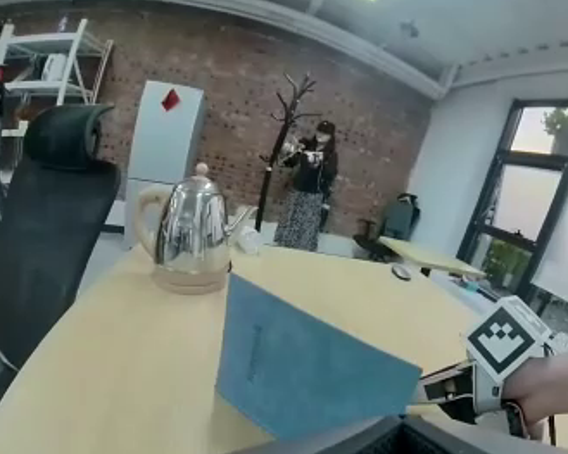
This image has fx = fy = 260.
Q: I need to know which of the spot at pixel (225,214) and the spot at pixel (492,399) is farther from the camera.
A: the spot at pixel (225,214)
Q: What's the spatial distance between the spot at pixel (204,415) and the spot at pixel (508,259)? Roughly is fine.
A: 272 cm
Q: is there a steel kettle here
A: yes
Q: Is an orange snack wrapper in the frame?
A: no
